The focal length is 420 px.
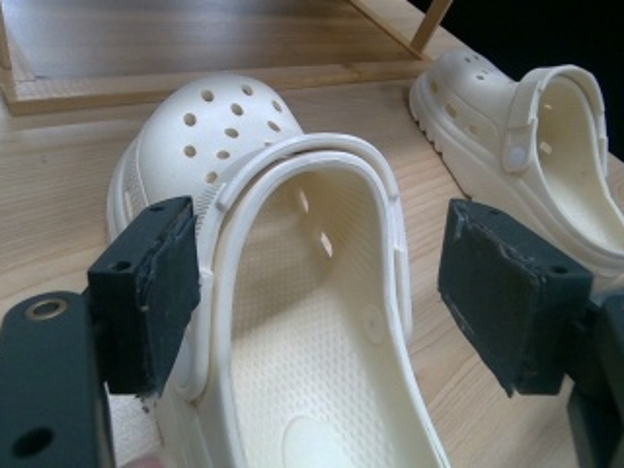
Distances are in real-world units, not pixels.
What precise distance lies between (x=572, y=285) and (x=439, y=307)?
0.204 m

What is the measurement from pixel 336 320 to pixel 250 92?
4.98 inches

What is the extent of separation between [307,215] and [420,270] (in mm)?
108

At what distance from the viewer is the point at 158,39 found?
0.349 meters

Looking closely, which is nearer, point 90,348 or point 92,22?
point 90,348

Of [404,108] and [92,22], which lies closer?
[92,22]

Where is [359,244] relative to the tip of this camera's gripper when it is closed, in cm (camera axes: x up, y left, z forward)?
(-0.9, -2.0, 7.1)

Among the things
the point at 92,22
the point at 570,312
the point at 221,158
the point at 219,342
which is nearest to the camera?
the point at 570,312

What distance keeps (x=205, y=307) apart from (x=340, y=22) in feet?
1.630

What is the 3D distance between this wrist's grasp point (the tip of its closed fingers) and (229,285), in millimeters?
33

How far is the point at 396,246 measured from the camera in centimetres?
16.5

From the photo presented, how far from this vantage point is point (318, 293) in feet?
0.659

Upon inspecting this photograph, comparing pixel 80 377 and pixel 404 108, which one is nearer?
pixel 80 377

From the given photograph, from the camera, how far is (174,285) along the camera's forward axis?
8.7 centimetres

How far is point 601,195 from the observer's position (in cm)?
33.7

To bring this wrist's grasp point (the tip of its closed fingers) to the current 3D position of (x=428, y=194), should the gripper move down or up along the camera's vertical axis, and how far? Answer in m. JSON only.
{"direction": "up", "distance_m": 0.028}

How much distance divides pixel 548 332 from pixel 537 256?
1.4cm

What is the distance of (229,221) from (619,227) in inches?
12.77

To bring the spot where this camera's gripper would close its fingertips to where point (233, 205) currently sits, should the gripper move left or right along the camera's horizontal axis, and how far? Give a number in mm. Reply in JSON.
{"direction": "left", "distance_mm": 25}

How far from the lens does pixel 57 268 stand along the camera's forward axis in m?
0.196

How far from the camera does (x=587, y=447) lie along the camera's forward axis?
66 millimetres

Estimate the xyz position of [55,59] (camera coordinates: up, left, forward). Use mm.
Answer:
(122, 179, 285)

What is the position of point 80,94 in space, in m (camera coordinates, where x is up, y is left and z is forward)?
(0.090, 0.149, 0.266)

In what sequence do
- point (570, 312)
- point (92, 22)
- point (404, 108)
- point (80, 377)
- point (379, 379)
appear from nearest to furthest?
point (80, 377) → point (570, 312) → point (379, 379) → point (92, 22) → point (404, 108)

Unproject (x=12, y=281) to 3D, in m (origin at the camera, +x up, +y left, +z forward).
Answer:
(-0.022, 0.135, 0.184)

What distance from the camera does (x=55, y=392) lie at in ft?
0.172

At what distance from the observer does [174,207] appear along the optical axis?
3.81 inches
